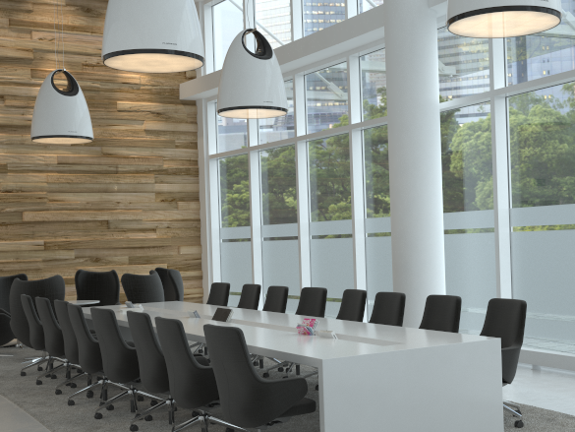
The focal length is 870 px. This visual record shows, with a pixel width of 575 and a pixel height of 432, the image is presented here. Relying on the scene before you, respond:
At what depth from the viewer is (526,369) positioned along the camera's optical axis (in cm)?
935

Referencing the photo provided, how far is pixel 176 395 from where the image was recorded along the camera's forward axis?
21.0ft

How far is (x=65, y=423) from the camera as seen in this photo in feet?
24.8

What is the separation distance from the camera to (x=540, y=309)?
9.71 meters

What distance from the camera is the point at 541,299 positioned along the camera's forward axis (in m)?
9.68

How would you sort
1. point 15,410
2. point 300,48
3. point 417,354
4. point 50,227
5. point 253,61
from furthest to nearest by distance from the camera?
point 50,227 > point 300,48 > point 253,61 > point 15,410 > point 417,354

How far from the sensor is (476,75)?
1069 centimetres

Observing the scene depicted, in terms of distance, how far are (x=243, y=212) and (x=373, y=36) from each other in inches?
203

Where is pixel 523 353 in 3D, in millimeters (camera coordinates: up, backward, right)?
(-1522, -9411, 2606)

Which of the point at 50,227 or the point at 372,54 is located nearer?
the point at 372,54

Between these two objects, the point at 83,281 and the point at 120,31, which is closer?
the point at 120,31

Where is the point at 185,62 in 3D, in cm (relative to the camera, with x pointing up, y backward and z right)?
(134, -779, -88)

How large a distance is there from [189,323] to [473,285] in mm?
3996

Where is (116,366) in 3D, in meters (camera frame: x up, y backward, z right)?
(-1.30, -7.64, -1.46)

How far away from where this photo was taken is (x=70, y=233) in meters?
16.1

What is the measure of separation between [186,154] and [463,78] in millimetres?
7472

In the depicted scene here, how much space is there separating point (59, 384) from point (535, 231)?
5.42 m

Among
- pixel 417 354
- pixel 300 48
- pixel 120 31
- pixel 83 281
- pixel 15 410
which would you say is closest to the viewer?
pixel 417 354

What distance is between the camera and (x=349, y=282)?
13.3 metres

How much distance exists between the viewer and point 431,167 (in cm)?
1057

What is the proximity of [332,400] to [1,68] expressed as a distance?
12.0 meters

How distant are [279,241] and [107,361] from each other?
24.9 ft

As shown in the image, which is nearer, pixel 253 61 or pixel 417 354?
pixel 417 354
